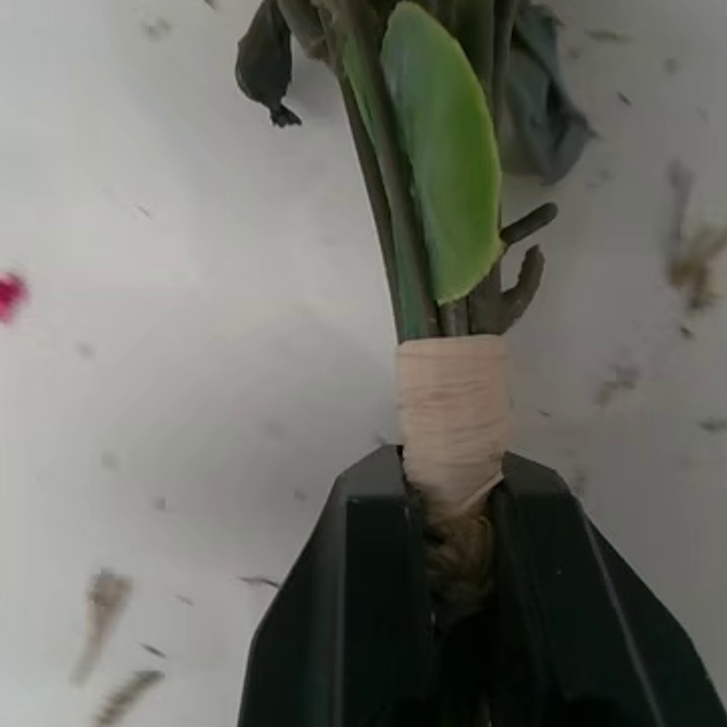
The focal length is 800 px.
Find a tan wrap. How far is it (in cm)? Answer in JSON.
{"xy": [450, 415], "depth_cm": 8.3}
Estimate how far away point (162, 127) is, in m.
0.122
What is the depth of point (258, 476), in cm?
11.8
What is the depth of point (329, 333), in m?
0.120
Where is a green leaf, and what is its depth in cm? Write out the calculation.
Location: (440, 141)
Opposite edges: (416, 3), (479, 280)
Apparent size = √((479 - 416)² + (280 - 3)²) = 284 px
True size ≈ 2.9 cm
Distance from the camera = focal length · true size / apparent size = 800 · 2.9 / 284 = 8.2 cm
